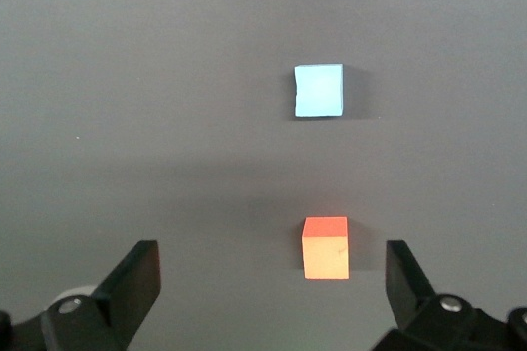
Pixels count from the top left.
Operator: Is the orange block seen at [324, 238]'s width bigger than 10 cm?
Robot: No.
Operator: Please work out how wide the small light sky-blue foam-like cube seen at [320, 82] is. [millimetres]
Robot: 57 mm.
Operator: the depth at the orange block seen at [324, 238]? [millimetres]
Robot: 518 mm.
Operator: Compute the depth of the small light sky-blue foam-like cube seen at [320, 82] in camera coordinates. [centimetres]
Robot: 48.8 cm.
